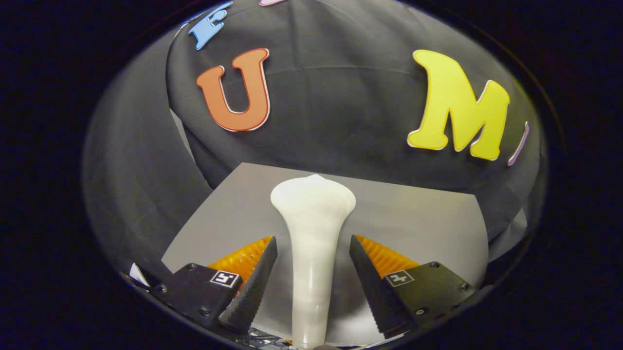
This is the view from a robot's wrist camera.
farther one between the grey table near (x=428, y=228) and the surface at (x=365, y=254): The grey table near (x=428, y=228)
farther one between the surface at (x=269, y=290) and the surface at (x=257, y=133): The surface at (x=257, y=133)
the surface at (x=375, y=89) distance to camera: 285 millimetres
